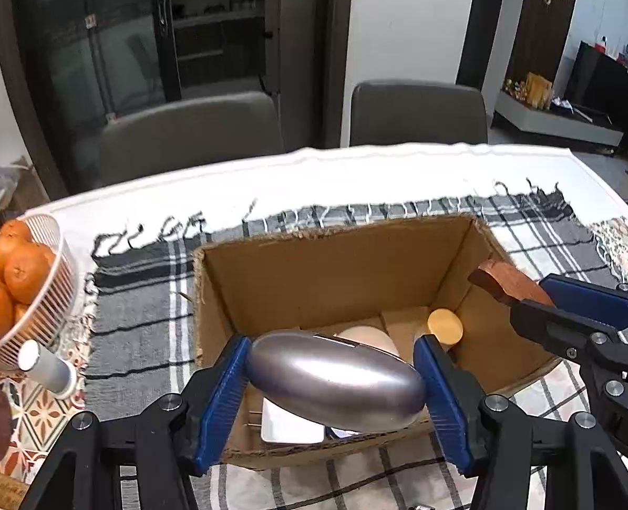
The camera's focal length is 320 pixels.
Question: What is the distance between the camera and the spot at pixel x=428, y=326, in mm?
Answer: Approximately 292 millimeters

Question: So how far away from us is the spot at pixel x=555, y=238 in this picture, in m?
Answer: Approximately 0.453 meters

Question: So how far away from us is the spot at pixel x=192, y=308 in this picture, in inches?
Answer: Approximately 14.2 inches

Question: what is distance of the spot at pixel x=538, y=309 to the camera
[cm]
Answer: Approximately 11.1 centimeters

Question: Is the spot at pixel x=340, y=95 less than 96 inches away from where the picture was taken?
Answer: Yes

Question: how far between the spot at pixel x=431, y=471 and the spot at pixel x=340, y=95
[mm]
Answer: Approximately 1417 millimeters

